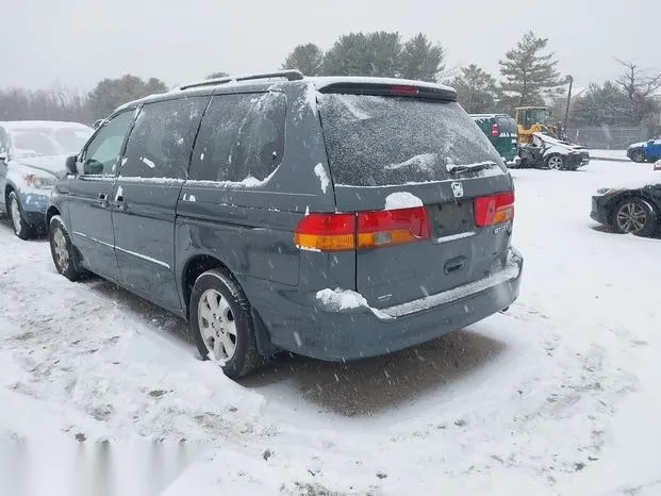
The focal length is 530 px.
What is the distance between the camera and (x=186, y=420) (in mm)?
2997

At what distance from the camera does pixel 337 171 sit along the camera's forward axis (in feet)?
9.02

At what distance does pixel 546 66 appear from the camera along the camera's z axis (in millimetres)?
43884

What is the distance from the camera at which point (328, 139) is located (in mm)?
2816

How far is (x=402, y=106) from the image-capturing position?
127 inches

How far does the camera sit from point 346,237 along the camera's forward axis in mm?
2691

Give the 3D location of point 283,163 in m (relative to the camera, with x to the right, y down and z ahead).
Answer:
(-0.26, -0.46, 2.93)

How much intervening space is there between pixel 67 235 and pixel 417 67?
37.4 meters

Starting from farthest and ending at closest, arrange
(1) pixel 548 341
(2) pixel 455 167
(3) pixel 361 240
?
(1) pixel 548 341, (2) pixel 455 167, (3) pixel 361 240

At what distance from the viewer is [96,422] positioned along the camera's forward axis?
117 inches

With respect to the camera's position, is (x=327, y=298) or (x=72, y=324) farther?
(x=72, y=324)

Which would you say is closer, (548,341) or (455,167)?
(455,167)

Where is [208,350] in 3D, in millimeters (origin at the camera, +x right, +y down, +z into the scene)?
(-826, 693, 3610)

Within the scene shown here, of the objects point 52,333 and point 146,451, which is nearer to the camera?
point 146,451

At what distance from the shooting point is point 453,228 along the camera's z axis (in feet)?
10.3

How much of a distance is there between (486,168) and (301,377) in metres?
1.83

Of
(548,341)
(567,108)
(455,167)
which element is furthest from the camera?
(567,108)

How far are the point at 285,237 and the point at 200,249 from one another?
837 millimetres

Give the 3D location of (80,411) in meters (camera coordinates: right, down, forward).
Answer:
(-1.45, 0.94, 3.09)

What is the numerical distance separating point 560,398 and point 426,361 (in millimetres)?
899

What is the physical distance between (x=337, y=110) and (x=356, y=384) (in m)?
1.71

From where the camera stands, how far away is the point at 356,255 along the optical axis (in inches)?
107

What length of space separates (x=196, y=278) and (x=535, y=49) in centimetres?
4655
